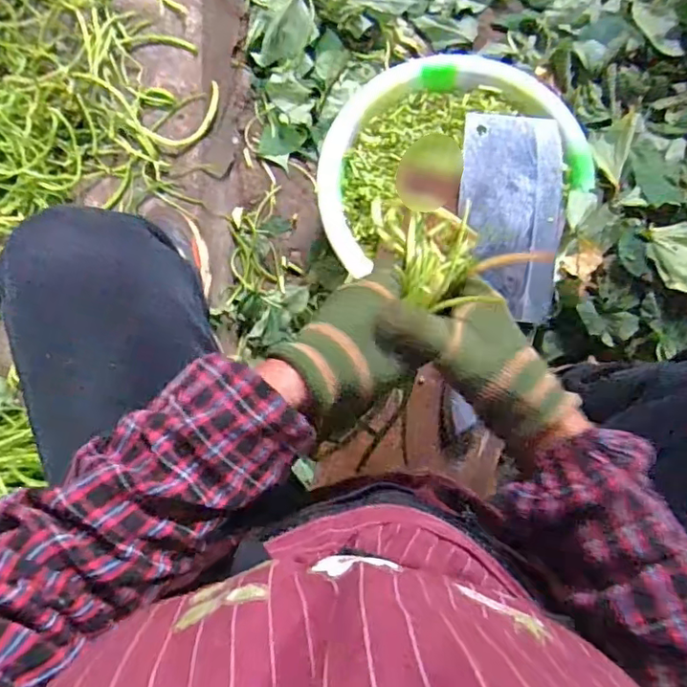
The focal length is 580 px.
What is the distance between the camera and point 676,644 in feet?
0.920

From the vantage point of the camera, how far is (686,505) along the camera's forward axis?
0.410 meters

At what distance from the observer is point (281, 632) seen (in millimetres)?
186

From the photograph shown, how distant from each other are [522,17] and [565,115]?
0.731 ft

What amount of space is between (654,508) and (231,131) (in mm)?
710

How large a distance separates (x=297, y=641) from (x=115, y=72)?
0.780 m

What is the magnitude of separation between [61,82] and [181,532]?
26.13 inches

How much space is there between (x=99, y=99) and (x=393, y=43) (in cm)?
41.1

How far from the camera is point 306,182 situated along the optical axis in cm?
82.0

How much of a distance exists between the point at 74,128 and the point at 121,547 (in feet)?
2.124

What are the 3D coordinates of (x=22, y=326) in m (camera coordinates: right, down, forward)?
(-0.189, -0.010, 0.341)

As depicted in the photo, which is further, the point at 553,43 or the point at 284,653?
the point at 553,43

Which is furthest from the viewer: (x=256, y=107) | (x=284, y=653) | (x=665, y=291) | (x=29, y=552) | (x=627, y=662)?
(x=256, y=107)

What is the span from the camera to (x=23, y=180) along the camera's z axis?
0.751 m

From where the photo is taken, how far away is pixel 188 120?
772 mm

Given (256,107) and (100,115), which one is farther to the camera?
(256,107)

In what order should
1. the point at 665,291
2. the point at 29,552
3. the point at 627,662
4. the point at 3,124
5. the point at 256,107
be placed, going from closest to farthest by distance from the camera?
the point at 29,552 → the point at 627,662 → the point at 665,291 → the point at 3,124 → the point at 256,107

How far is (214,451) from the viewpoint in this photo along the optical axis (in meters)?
0.291

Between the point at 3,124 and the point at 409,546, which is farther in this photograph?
the point at 3,124

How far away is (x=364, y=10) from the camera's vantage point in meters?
0.786

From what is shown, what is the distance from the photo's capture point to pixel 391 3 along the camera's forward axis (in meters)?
0.783

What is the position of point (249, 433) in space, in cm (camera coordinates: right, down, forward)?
(-4.8, 4.6, 29.5)

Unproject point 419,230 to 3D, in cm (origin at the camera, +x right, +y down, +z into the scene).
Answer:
(4.9, -7.4, 37.6)
